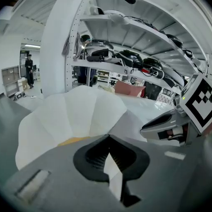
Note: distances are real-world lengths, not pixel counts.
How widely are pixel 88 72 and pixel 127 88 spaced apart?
73.4 centimetres

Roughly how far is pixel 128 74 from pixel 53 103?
55.6 centimetres

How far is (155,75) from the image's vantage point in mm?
395

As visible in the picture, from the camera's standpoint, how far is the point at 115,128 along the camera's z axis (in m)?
0.414

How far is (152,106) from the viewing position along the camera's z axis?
877 mm

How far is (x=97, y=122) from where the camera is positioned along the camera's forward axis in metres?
0.419

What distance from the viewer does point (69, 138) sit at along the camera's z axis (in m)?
0.387

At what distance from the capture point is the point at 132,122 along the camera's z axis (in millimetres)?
392

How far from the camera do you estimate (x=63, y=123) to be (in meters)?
0.371

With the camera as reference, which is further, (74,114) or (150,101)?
(150,101)

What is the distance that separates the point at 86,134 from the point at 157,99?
2259mm

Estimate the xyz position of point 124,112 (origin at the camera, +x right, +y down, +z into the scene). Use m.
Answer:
(0.136, 0.047, 0.440)

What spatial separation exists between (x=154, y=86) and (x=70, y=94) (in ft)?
5.385

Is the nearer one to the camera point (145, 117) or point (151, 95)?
point (145, 117)

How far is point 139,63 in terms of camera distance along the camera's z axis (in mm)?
419

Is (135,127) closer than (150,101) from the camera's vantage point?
Yes

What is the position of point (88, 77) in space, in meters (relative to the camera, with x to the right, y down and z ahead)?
(-0.285, -0.474, 0.959)
